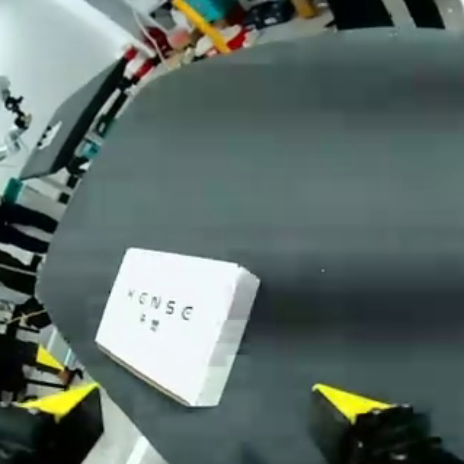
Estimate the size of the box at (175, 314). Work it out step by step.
Actual size ~ 15.2 cm
Opposite edges: (151, 384), (197, 256)
Size in pixels = sqrt((197 - 151)**2 + (384 - 256)**2) = 136 px
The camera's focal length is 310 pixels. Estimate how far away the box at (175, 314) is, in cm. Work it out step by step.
Depth = focal length * actual size / size in pixels = 310 * 15.2 / 136 = 34.6 cm
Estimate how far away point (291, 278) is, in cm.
30.0
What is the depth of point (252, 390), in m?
0.285
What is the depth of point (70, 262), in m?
0.664
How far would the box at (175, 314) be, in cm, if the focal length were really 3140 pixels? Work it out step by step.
Depth = focal length * actual size / size in pixels = 3140 * 15.2 / 136 = 350.9 cm
